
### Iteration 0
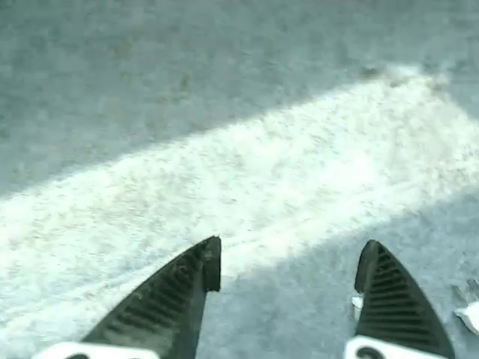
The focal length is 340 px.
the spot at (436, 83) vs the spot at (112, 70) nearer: spot at (112, 70)
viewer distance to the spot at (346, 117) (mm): 221

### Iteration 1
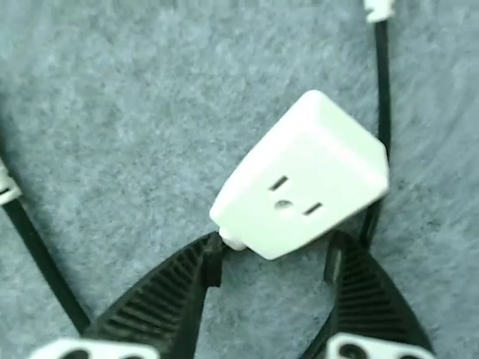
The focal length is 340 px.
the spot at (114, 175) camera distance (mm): 133
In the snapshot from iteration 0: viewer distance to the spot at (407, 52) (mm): 229
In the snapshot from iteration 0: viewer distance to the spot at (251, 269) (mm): 210
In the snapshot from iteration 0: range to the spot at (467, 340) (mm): 233
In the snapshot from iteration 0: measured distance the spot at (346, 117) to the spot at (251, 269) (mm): 115
